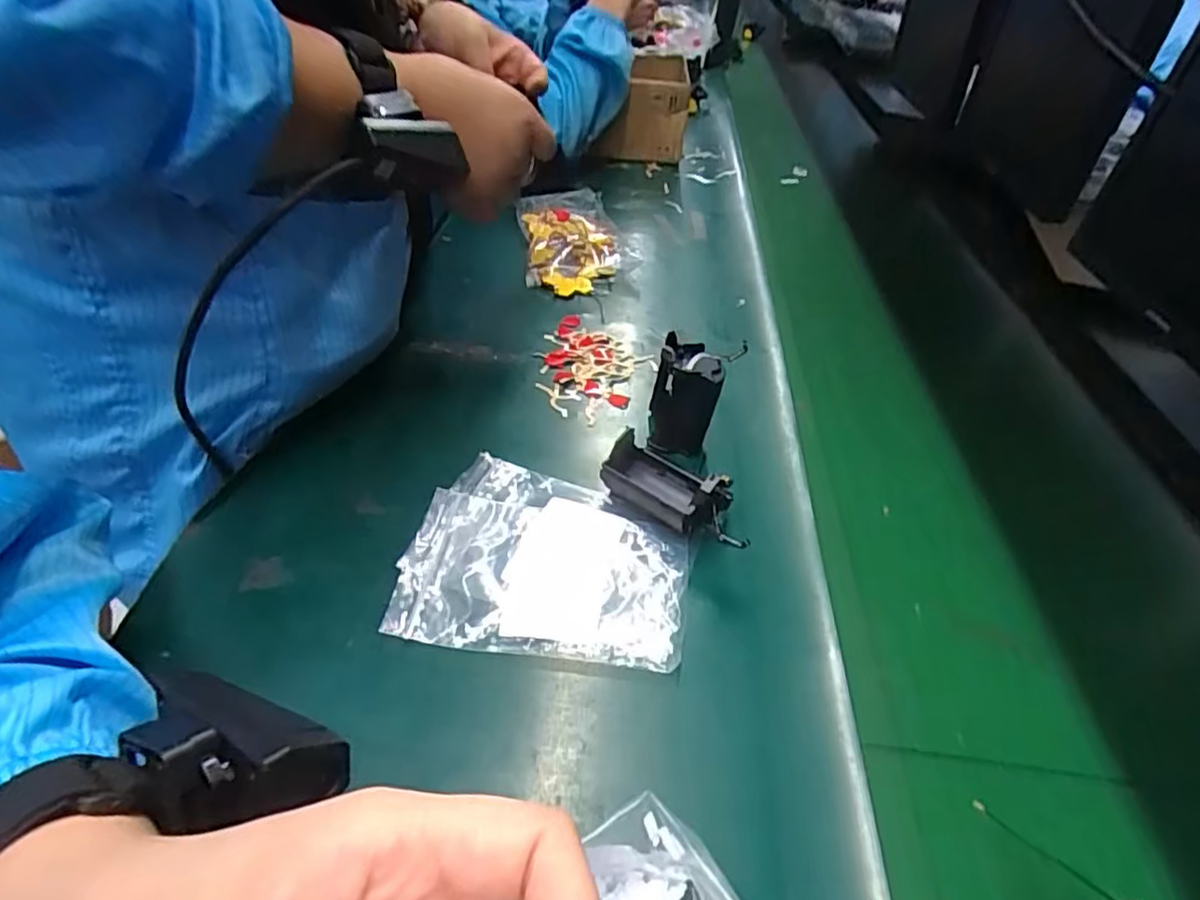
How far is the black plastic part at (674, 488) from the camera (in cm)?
39.8
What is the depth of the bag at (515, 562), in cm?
37.1
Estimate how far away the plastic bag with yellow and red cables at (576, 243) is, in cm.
67.6
